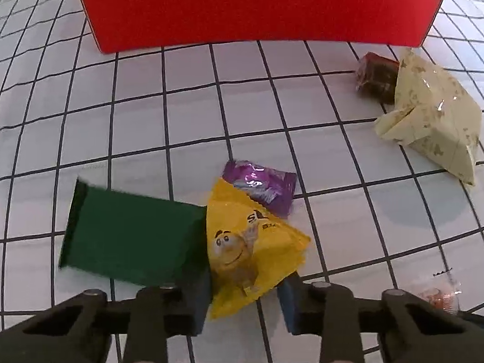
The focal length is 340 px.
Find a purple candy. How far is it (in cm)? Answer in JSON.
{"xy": [261, 180], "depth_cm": 18.8}
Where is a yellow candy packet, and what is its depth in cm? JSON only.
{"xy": [247, 244], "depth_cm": 13.8}
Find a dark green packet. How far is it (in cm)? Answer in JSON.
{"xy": [129, 235], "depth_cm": 17.4}
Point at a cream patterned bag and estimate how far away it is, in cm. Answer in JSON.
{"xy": [429, 112], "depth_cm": 17.7}
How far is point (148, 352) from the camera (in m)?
0.066
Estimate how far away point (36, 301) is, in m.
0.162
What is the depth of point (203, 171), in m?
0.201
